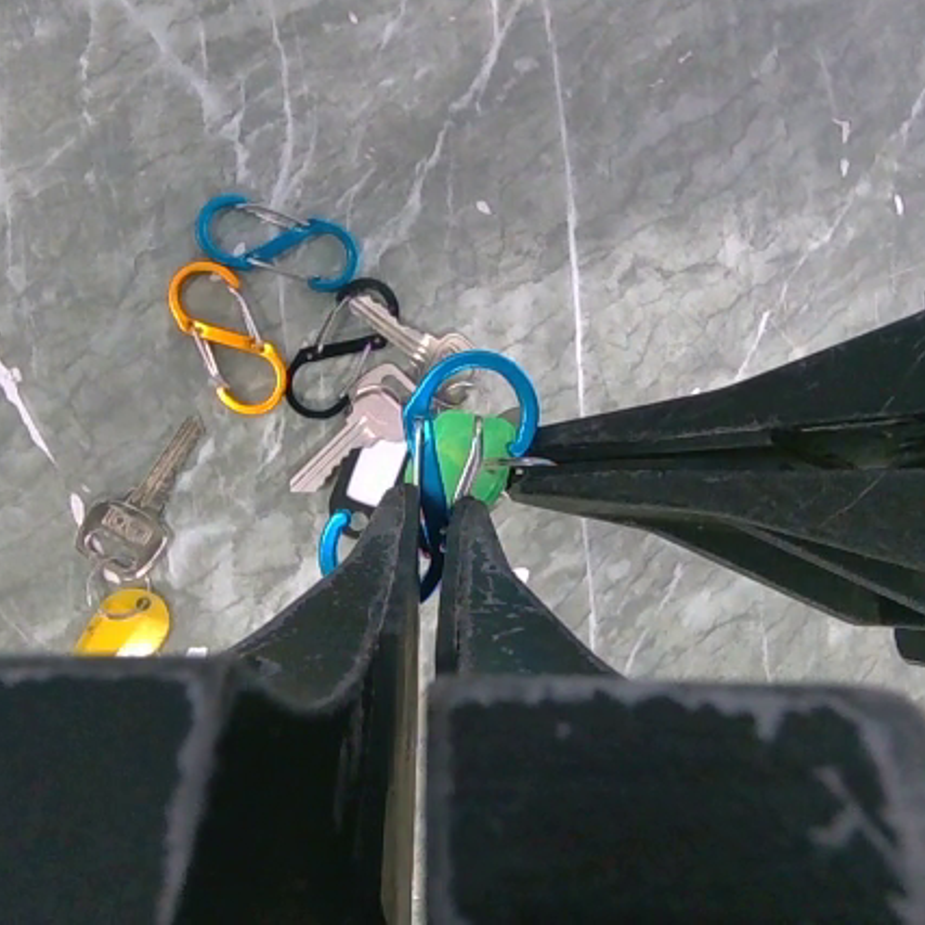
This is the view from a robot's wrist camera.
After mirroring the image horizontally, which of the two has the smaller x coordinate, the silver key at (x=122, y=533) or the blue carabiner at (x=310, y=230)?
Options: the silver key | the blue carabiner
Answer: the blue carabiner
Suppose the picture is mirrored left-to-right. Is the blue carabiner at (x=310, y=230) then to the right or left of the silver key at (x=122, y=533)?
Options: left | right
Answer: left
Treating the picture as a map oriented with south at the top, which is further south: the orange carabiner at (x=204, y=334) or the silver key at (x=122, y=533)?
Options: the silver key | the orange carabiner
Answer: the orange carabiner
